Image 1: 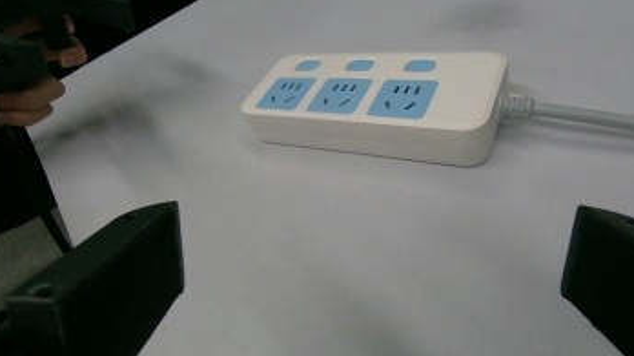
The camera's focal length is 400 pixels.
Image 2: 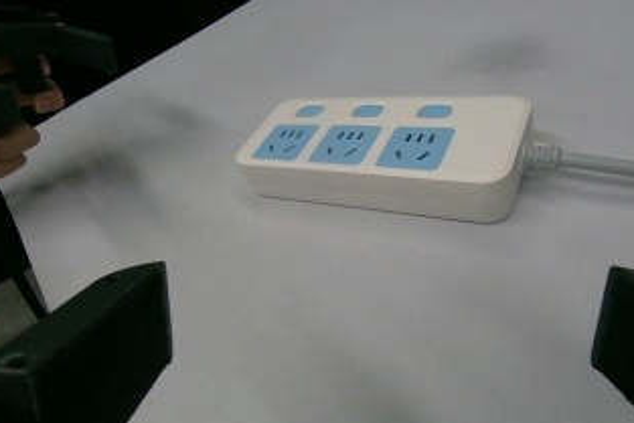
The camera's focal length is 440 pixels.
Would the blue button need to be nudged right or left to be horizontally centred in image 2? Left.
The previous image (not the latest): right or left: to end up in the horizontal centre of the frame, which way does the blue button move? Left.
